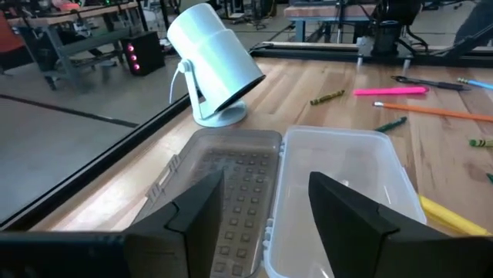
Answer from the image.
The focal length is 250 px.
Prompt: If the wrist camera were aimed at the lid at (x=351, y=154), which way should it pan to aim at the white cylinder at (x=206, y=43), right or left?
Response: left

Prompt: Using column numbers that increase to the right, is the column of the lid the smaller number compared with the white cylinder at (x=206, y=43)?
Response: no

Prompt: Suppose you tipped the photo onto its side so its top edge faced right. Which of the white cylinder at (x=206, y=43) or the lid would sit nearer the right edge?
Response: the white cylinder

